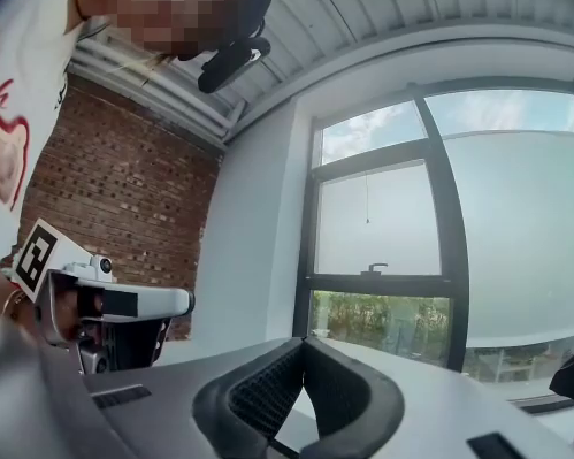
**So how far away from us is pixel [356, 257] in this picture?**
100.6 cm.

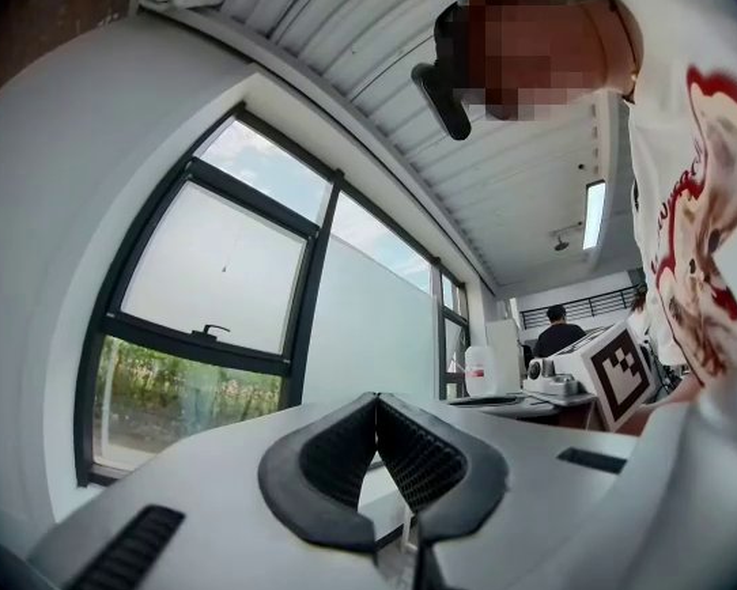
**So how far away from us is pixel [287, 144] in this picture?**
129.8 cm.

